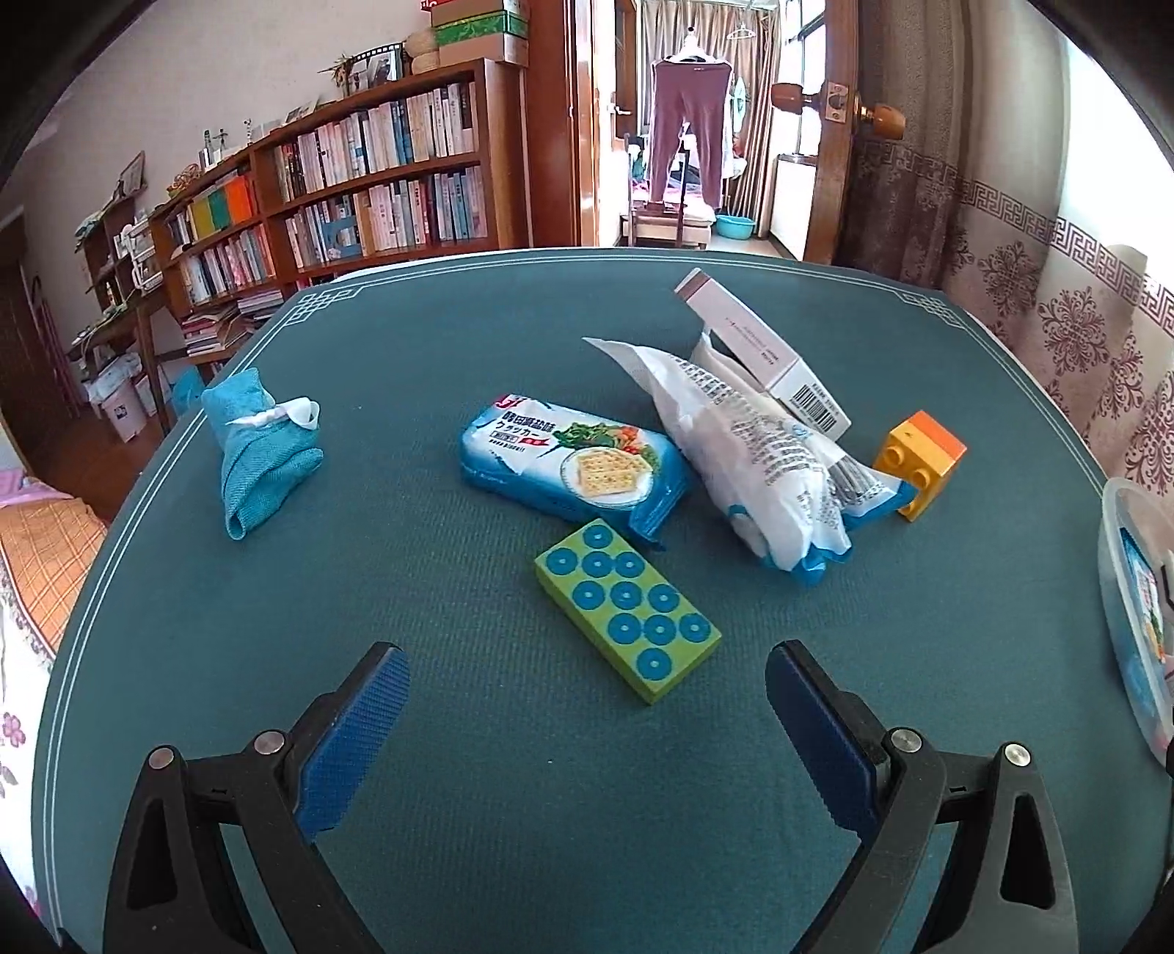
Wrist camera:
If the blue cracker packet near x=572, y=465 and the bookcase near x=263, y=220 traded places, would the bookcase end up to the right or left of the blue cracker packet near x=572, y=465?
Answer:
right
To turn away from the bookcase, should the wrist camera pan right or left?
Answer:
right
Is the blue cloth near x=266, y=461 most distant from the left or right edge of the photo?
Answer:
right
